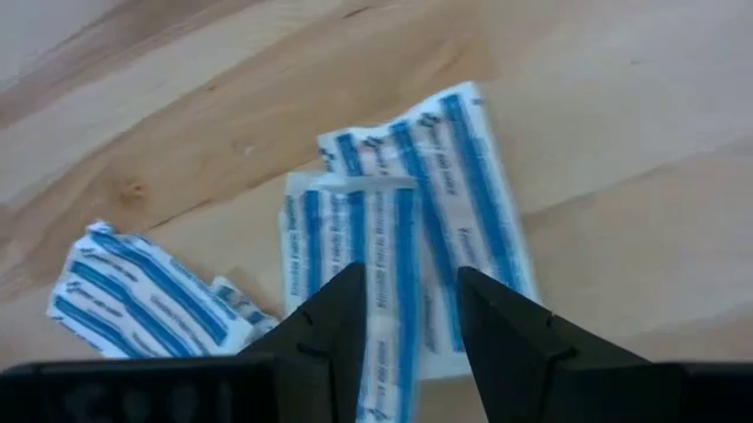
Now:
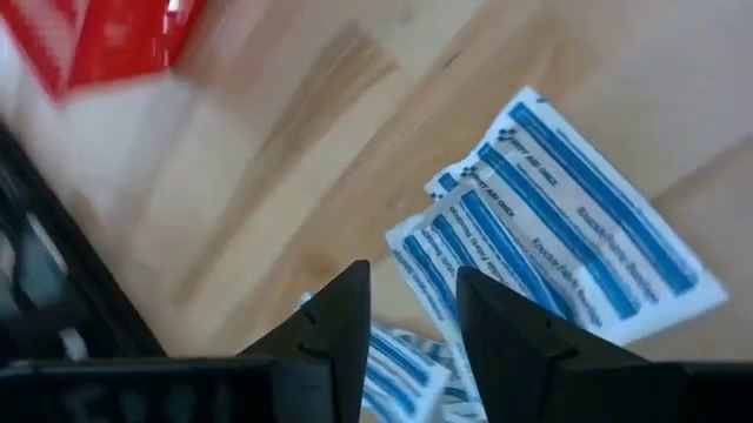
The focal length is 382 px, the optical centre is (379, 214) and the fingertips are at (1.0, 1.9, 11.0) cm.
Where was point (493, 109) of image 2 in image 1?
[383, 85]
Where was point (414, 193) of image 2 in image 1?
[270, 141]
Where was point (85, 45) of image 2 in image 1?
out of view
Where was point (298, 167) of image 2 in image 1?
[141, 60]
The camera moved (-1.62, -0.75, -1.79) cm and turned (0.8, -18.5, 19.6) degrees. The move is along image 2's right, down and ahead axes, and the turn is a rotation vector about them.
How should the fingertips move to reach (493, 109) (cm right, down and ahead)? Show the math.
Same point in image 1: (383, 85)
Lens distortion: small
With the camera's turn undone = (383, 85) rotated by (-0.8, 18.5, -19.6) degrees = (463, 71)
Shift in y = 71 - 109 = -38 px
Pixels from centre = 71 - 214 = -143 px
Depth = (focal length · move down - pixels from centre · move ahead) / shift = (382 · (-0.75) - (-143) · (-1.79)) / (-38) = (-286.5 - 255.97) / (-38) = -542.47 / (-38) = 14.3 cm
Right of the camera = (x - centre x) · depth / focal length = (493 - 379) · 14.3 / 382 = 4.3 cm
Down from the camera = (y - centre y) · depth / focal length = (109 - 214) · 14.3 / 382 = -3.9 cm
From the fingertips = (right, down, depth) - fingertips = (4.3, -3.9, 14.3) - (1.0, 1.9, 11.0) = (3.3, -5.8, 3.3) cm
Between the fingers? no
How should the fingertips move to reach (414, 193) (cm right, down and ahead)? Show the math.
Same point in image 1: (270, 141)
Lens distortion: small
With the camera's turn undone = (270, 141) rotated by (-0.8, 18.5, -19.6) degrees = (378, 168)
Shift in x = 378 - 414 = -36 px
Pixels from centre = 378 - 379 = -1 px
Depth = (focal length · move right - pixels from centre · move ahead) / shift = (382 · (-1.62) - (-1) · (-1.79)) / (-36) = (-618.84 - 1.79) / (-36) = -620.63 / (-36) = 17.2 cm
Right of the camera = (x - centre x) · depth / focal length = (414 - 379) · 17.2 / 382 = 1.6 cm
Down from the camera = (y - centre y) · depth / focal length = (193 - 214) · 17.2 / 382 = -0.9 cm
From the fingertips = (right, down, depth) - fingertips = (1.6, -0.9, 17.2) - (1.0, 1.9, 11.0) = (0.6, -2.8, 6.2) cm
Between the fingers? no
